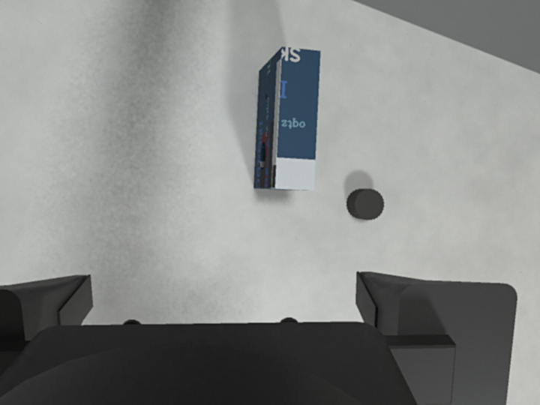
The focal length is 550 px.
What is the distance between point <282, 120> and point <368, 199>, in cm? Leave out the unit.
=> 15.7
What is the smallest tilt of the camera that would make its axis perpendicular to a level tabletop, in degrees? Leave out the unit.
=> 13
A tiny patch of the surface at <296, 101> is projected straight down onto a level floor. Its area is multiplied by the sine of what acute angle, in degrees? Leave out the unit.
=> 90
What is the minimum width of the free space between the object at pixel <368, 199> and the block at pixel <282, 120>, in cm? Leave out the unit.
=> 7.1
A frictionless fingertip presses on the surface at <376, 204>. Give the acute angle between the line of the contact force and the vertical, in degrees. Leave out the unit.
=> 0
